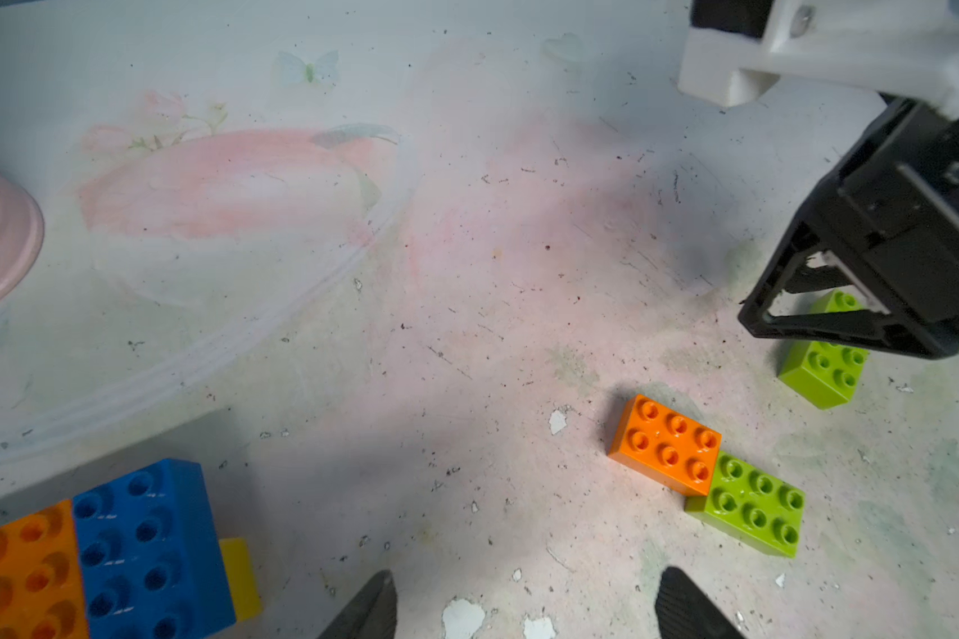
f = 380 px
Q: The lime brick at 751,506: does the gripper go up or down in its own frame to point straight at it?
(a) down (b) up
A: a
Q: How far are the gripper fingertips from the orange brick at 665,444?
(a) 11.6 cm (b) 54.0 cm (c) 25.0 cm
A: a
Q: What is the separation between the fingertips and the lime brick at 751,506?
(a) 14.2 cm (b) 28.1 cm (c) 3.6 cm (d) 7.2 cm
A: a
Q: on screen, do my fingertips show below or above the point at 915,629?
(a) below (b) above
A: b
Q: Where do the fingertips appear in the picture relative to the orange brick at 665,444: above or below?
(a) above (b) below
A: b
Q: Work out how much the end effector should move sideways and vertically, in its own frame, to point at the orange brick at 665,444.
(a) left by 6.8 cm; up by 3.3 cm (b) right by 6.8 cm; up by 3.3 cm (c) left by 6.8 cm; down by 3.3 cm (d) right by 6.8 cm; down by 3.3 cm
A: d
